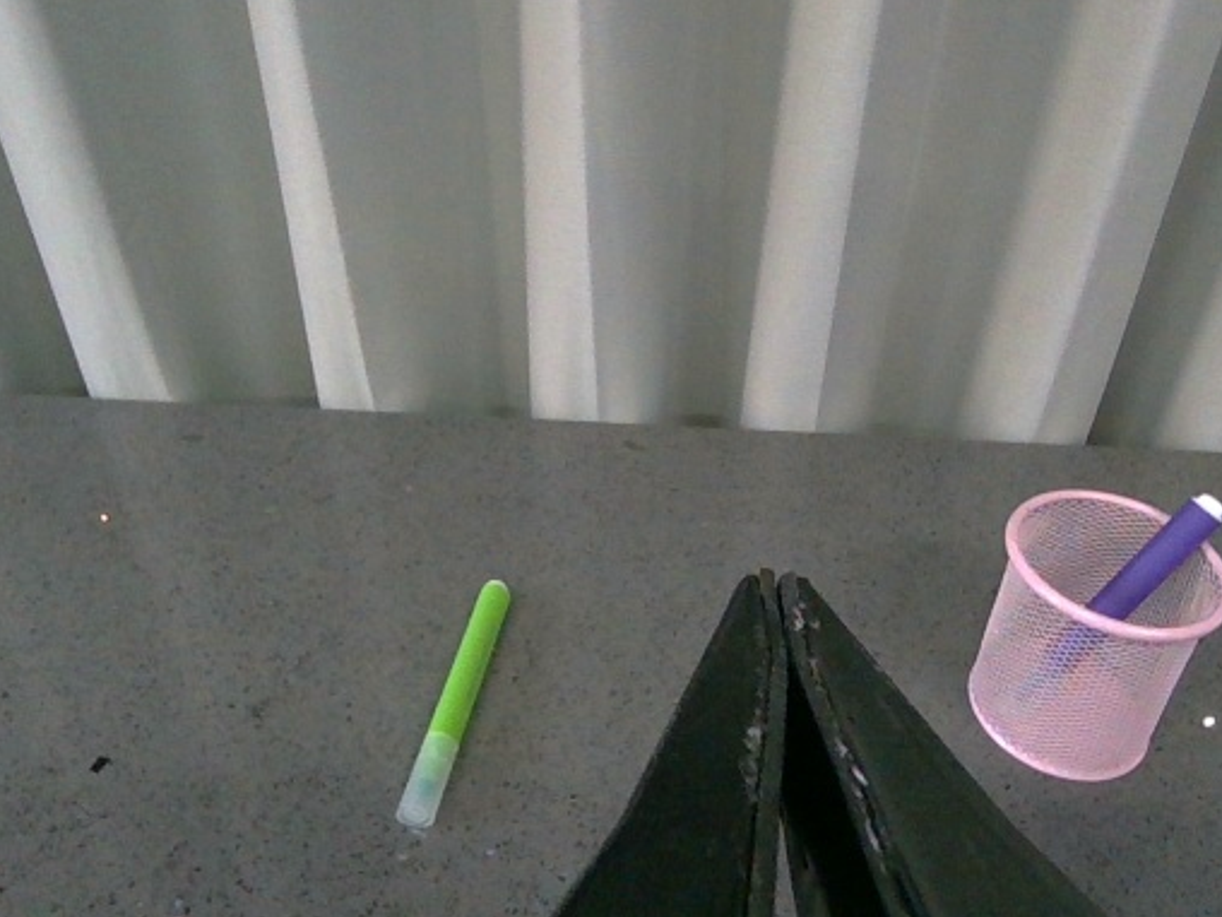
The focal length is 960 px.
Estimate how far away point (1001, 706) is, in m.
0.422
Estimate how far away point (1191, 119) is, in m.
0.547
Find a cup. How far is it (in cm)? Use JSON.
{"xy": [1071, 684], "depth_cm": 38.9}
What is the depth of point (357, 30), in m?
0.521
